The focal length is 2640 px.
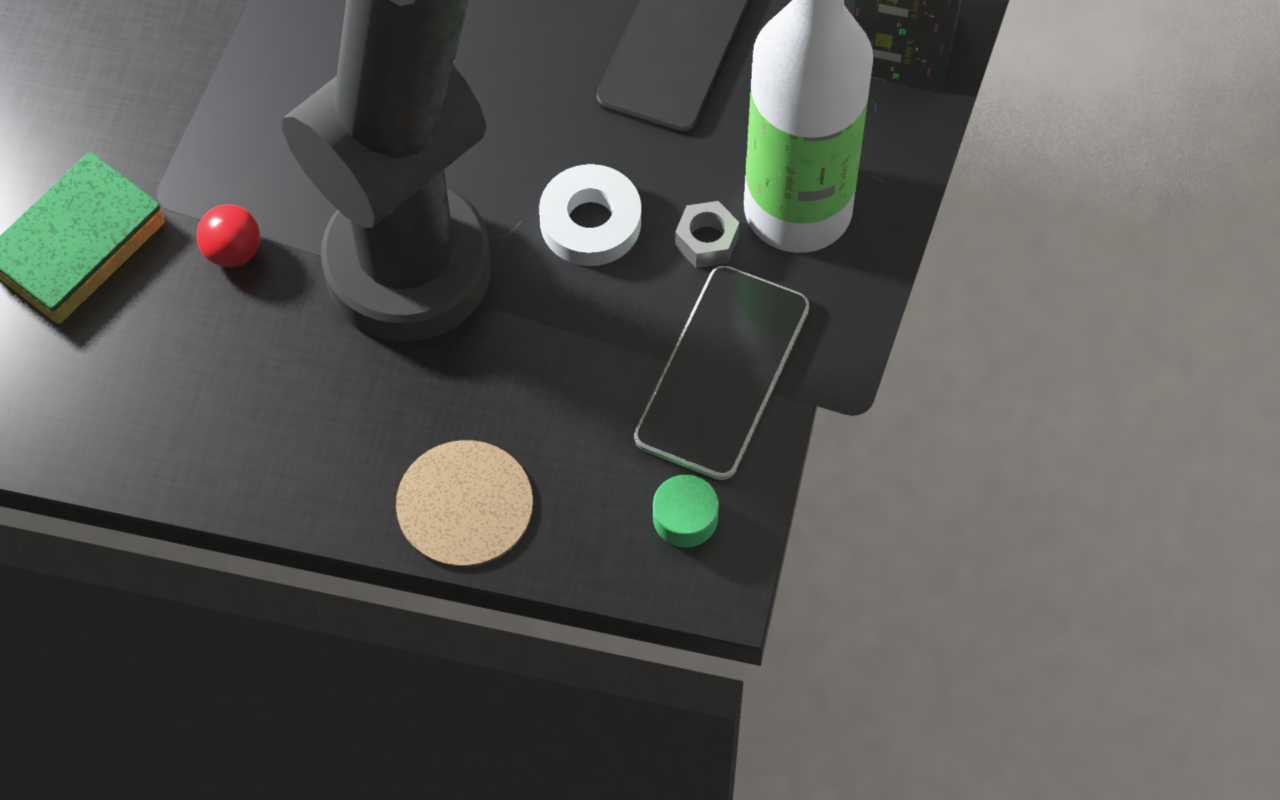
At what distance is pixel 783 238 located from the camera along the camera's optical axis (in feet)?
5.93

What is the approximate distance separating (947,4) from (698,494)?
1.235ft

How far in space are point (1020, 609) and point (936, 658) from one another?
9.6 centimetres

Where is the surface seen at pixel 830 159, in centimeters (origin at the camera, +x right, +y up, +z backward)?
(12.4, 15.7, -171.7)

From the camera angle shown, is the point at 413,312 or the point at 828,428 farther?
the point at 828,428

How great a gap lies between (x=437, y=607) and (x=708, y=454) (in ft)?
2.68

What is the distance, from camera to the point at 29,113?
6.151 ft

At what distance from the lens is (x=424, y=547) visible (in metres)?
1.72

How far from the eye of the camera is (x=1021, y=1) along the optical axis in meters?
2.81

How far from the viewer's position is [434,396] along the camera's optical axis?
1774 mm

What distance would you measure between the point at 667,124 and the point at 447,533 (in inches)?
13.55

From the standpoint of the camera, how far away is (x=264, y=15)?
1911mm

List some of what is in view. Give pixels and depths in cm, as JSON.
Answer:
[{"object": "coaster", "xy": [464, 503], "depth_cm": 173.5}]

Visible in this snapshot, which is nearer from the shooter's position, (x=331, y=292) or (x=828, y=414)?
(x=331, y=292)

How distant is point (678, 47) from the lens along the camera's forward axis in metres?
1.89

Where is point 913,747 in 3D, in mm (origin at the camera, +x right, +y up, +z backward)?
(254, -322, -2446)

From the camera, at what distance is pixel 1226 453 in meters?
2.58

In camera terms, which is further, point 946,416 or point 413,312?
point 946,416
